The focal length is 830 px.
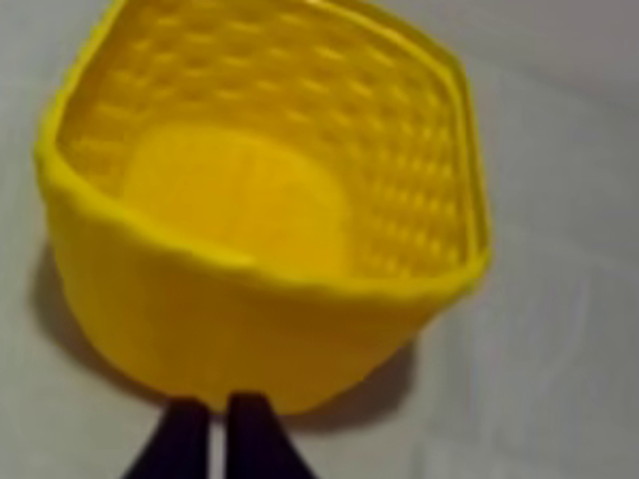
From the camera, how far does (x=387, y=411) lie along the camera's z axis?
0.38 m

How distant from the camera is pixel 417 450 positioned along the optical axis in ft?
1.22

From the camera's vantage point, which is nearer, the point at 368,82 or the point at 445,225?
the point at 445,225

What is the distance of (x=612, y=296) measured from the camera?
1.624 ft

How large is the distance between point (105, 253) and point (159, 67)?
0.607 ft

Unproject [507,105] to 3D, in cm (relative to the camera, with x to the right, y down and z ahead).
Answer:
(14.2, -10.0, 60.9)

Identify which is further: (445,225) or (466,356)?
(466,356)

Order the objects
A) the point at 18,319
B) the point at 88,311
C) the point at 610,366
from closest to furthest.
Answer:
the point at 88,311
the point at 18,319
the point at 610,366

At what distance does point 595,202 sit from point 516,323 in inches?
6.15

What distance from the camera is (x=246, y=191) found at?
45.1cm

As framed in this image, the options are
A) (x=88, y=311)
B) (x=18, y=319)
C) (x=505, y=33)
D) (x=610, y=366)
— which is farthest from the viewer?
(x=505, y=33)

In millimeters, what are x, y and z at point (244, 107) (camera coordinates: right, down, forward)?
(-42, -75, 472)

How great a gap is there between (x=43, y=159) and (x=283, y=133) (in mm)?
218

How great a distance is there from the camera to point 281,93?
18.39 inches

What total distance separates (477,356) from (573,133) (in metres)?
0.26

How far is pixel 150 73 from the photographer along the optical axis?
43.7 cm

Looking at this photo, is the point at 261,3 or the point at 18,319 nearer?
the point at 18,319

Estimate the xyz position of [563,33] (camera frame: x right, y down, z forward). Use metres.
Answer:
(0.196, -0.165, 0.632)

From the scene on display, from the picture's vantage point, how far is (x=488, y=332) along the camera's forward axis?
1.443 ft

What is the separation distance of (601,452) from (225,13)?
304 millimetres

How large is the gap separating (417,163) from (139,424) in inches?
7.54

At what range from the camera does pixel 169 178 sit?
43.8 centimetres

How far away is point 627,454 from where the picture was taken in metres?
0.41
